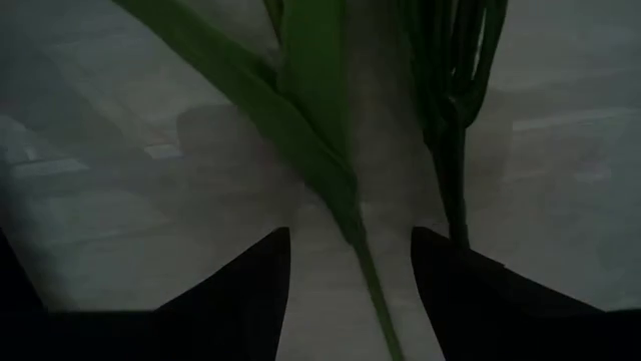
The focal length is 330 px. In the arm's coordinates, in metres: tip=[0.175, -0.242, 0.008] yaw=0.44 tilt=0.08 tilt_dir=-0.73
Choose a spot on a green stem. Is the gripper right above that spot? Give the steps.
Green stem: at (341, 191)
Where the gripper would land: (351, 233)
Offset right in the image ~ -0.004 m
Offset up in the image ~ 0.016 m
Image right, in the arm's axes = (cos(yaw), sin(yaw)) = (cos(0.44), sin(0.44)) = (0.905, 0.426)
Image up, in the arm's axes = (-sin(yaw), cos(yaw)) = (-0.426, 0.905)
Move = offset right * image right + offset up * image up = -0.004 * (0.905, 0.426) + 0.016 * (-0.426, 0.905) = (-0.010, 0.013) m
Target = tip + move = (0.175, -0.242) + (-0.010, 0.013) = (0.165, -0.229) m
Distance to move = sqrt((-0.010)**2 + 0.013**2) = 0.016 m
Lined up (within 0.02 m)? 0.016 < 0.02, so yes
